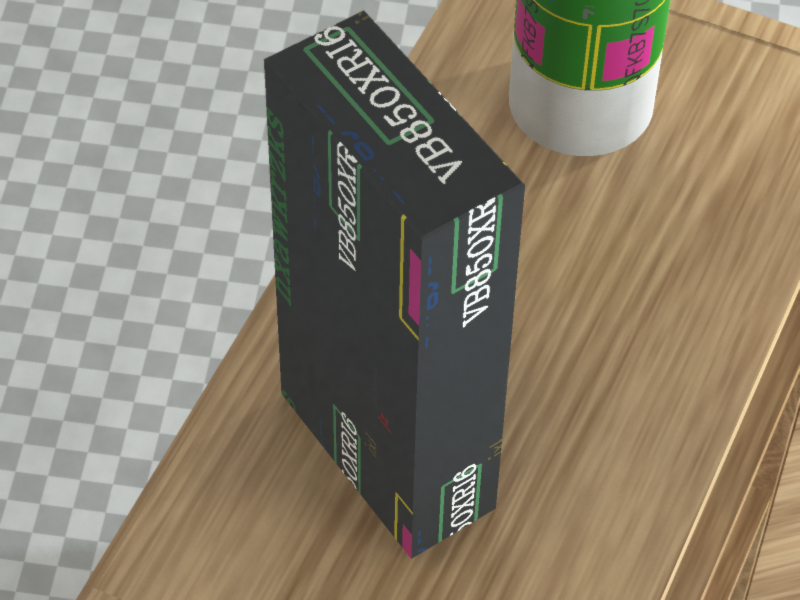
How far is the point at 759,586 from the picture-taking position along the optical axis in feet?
4.284

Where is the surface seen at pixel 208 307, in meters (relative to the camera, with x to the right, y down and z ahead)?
(-0.127, 0.005, 1.496)

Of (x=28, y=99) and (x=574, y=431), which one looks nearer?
(x=574, y=431)

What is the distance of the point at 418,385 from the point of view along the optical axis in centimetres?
71.6

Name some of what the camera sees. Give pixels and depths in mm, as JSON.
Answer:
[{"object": "box", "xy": [391, 277], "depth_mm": 690}]

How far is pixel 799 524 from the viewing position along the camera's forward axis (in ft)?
4.123

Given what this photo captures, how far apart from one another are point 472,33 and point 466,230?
0.305m

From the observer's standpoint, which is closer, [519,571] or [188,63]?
[519,571]

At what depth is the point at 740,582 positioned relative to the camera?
1.289m

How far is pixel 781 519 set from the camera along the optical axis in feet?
4.087

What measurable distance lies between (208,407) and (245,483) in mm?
36

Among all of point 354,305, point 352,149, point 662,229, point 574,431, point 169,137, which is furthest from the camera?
point 169,137

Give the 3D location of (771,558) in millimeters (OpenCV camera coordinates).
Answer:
(211, 147, 1281)

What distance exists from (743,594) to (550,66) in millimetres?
511

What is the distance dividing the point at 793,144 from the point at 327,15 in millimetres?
777

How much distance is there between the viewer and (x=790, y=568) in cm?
129.8

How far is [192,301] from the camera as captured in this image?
1.499 metres

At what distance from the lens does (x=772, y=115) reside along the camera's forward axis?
3.056ft
